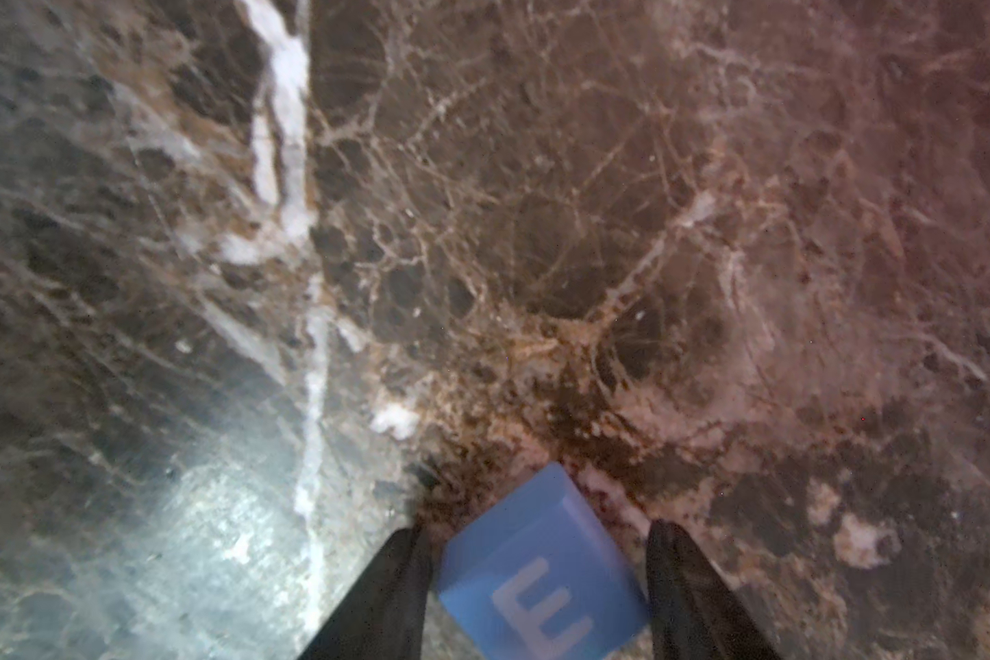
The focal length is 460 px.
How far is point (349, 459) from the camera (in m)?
0.095
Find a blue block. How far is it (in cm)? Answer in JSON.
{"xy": [539, 590], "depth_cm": 8.5}
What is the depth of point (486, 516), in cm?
9.5
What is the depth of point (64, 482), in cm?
9.0
